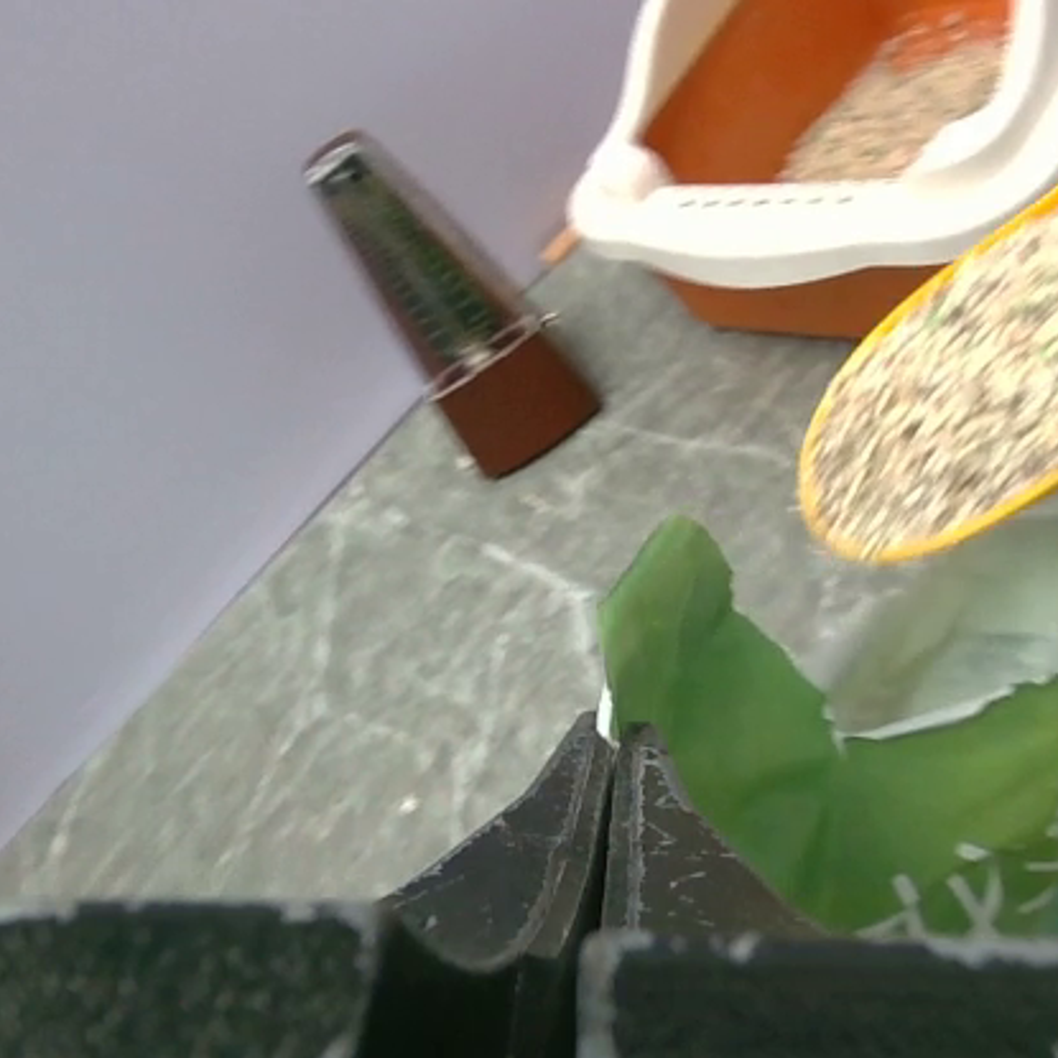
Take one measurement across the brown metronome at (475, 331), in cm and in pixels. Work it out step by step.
Actual span ~ 20.5 cm
Endpoints: (359, 133), (544, 450)
Span in pixels = sqrt((544 - 359)**2 + (450 - 133)**2) = 367 px
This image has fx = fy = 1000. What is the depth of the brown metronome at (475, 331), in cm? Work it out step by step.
Distance from the camera = focal length * actual span / span in pixels = 1000 * 20.5 / 367 = 55.9 cm
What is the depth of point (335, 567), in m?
0.686
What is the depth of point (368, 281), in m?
0.570
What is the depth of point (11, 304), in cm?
58.0
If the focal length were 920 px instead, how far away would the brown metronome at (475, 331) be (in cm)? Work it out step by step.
Distance from the camera = focal length * actual span / span in pixels = 920 * 20.5 / 367 = 51.4 cm
